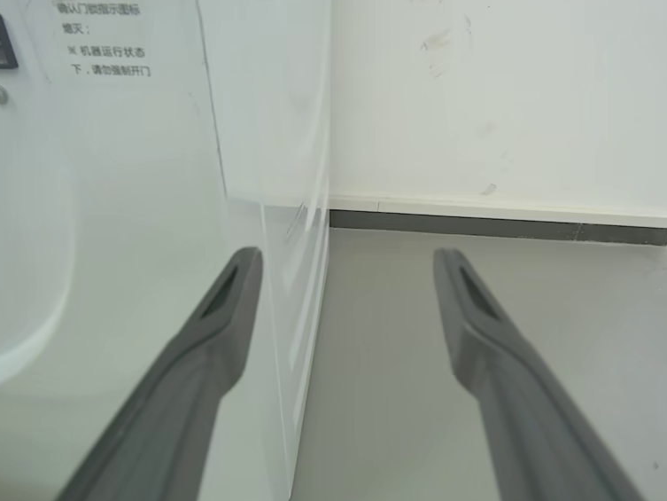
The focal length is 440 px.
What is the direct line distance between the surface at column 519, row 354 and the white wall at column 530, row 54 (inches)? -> ~29.6 inches
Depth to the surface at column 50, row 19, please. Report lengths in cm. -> Looks like 14.9 centimetres.
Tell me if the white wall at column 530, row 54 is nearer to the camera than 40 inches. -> yes
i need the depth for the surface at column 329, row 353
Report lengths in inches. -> Estimated at 25.9 inches.
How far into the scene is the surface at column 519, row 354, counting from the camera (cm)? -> That's 7.8 centimetres.
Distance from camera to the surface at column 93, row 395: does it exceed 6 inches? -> yes
